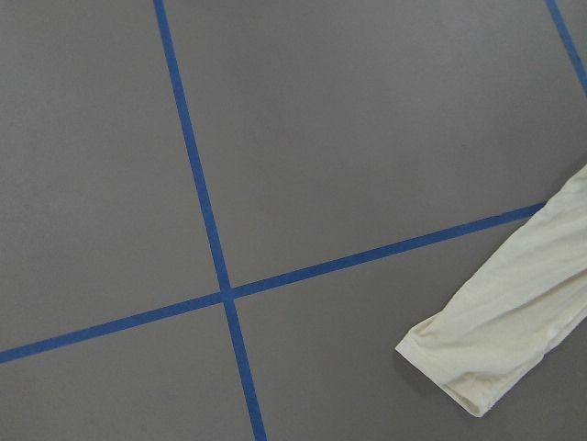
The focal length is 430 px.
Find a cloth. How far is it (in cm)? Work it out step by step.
Location: (523, 302)
Edges: (490, 257), (564, 336)
Apparent size = √((564 − 490)² + (336 − 257)²) = 108 px
Physical size ≈ 9.3 cm
Depth = focal length × physical size ÷ apparent size = 430 × 9.3 ÷ 108 = 37.0 cm
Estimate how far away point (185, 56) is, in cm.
44.4
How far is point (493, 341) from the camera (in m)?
0.380
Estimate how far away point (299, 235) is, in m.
0.406
